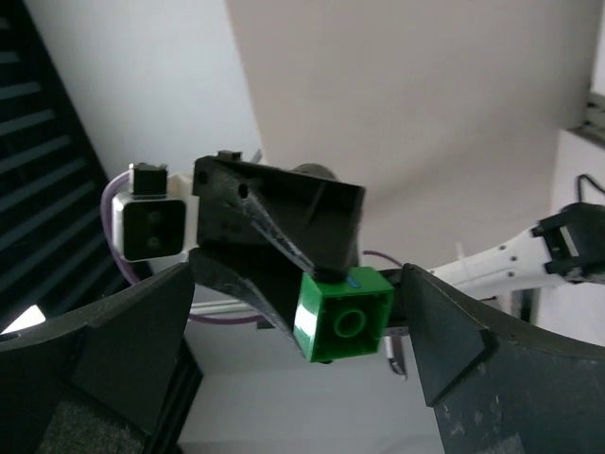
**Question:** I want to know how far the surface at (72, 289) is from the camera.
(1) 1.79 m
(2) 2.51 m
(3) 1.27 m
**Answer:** (2)

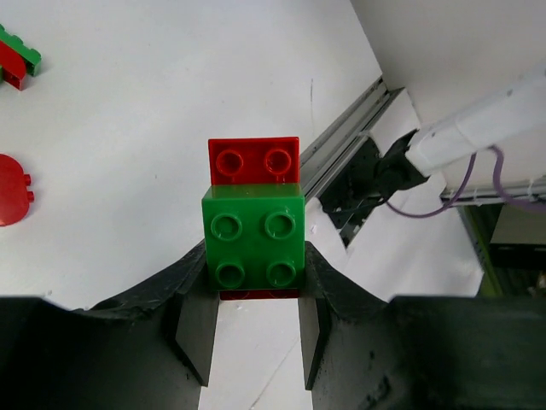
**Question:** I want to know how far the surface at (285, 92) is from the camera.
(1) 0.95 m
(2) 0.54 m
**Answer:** (2)

